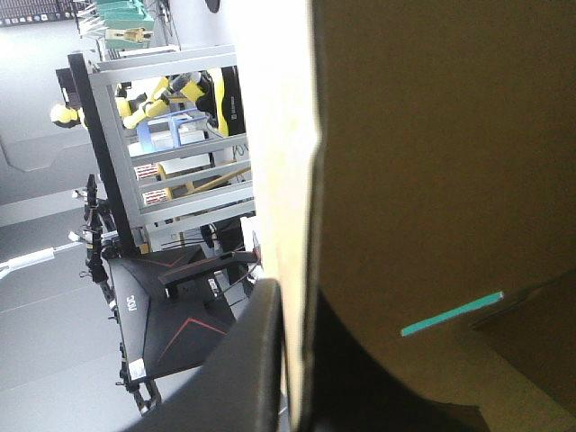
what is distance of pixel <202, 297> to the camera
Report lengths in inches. 96.4 in
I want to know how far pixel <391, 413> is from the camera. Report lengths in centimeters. 6.1 cm
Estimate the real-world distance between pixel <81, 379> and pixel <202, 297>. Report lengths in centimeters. 215.5 cm
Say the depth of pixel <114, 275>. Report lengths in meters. 2.682 m
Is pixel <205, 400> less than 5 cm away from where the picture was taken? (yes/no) no
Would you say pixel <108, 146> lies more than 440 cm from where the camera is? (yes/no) no
